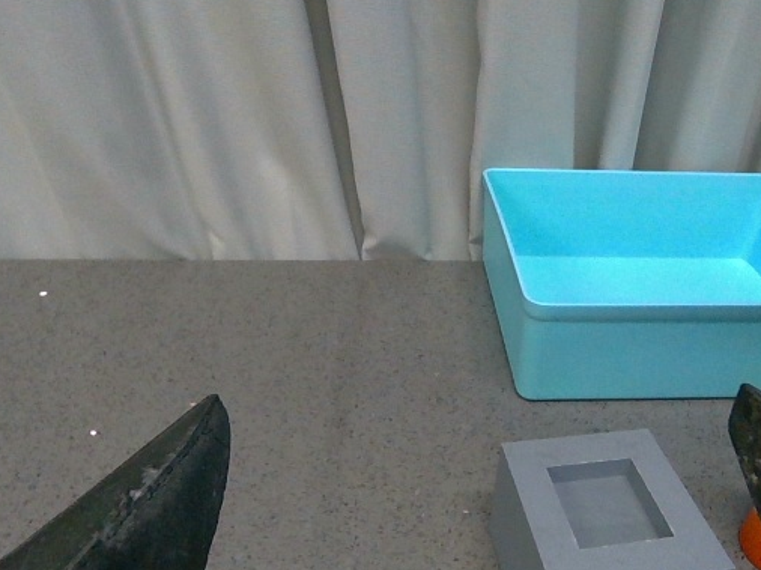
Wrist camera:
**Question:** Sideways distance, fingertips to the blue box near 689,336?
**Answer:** 7.5 in to the right, roughly.

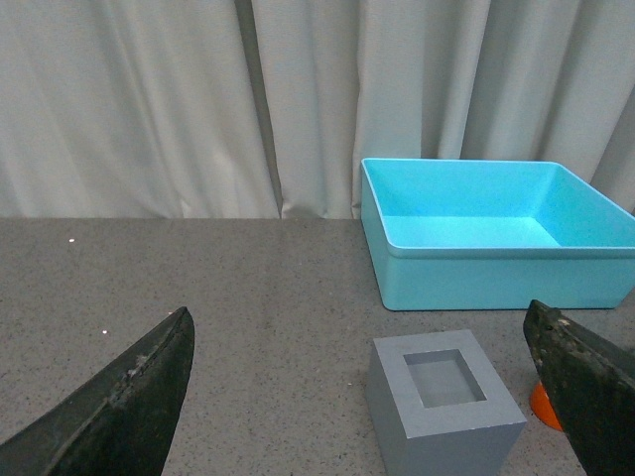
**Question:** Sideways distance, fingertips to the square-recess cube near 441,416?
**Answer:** 3.1 in to the right, roughly.

